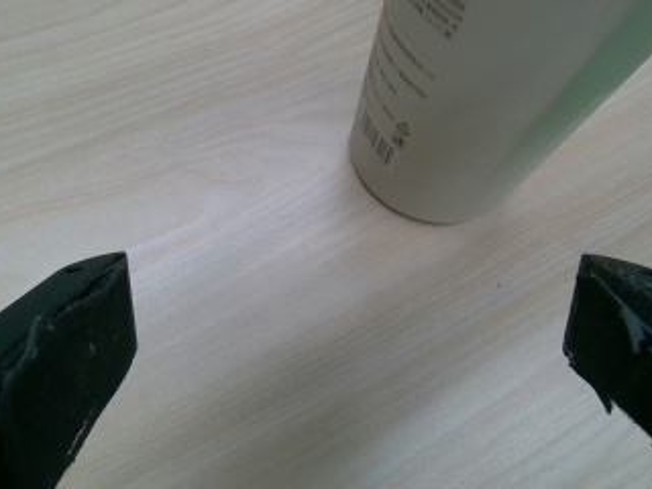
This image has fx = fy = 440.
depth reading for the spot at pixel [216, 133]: 208 mm
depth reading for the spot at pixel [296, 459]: 158 mm
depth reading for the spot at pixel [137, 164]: 198 mm
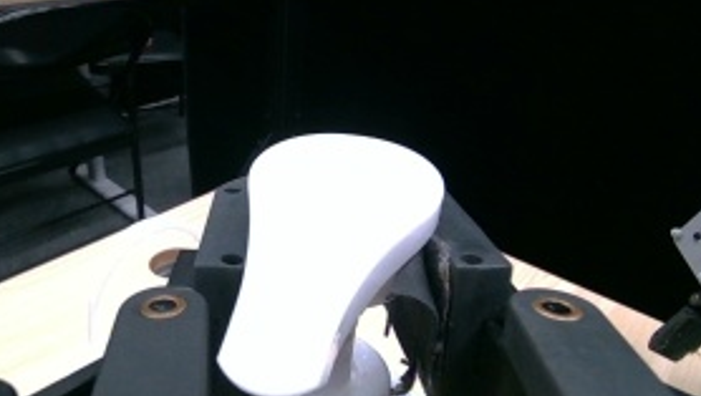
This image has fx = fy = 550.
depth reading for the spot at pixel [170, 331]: 66 mm
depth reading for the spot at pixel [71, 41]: 1067 mm
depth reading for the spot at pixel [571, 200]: 1245 mm
